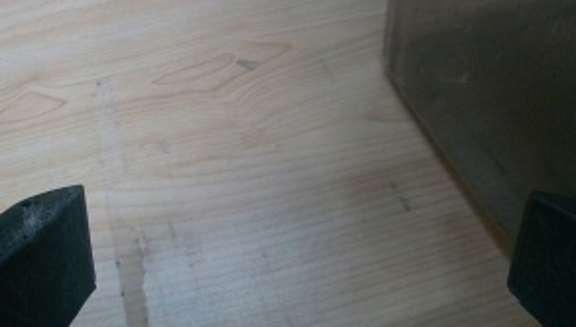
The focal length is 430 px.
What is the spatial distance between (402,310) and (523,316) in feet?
0.12

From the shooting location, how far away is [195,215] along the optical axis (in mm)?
146

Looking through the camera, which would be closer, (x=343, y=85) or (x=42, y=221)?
(x=42, y=221)

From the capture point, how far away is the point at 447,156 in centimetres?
15.9

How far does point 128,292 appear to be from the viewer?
131 mm

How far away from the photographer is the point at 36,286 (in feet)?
0.22

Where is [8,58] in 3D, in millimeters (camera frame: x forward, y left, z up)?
(194, 131, 49)

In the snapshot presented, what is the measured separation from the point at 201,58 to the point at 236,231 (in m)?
0.09

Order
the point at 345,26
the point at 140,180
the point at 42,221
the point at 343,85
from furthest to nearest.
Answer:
1. the point at 345,26
2. the point at 343,85
3. the point at 140,180
4. the point at 42,221

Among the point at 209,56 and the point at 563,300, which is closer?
the point at 563,300

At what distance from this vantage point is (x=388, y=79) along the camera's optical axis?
0.18 meters

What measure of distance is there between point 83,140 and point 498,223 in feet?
0.51

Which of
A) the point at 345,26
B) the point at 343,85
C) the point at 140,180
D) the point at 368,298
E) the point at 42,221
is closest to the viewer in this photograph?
the point at 42,221

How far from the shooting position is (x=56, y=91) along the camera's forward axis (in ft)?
0.59

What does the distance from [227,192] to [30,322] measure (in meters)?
0.09

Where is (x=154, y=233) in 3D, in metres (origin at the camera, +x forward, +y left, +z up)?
(0.143, 0.046, -0.024)

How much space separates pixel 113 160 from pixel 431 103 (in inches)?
4.93

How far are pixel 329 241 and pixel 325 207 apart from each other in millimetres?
12

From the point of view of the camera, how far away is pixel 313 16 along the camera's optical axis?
0.20 meters

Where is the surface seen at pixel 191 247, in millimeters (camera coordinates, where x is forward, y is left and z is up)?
(140, 32, -28)

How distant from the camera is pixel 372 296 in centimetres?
13.0

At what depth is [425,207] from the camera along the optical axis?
0.484 feet
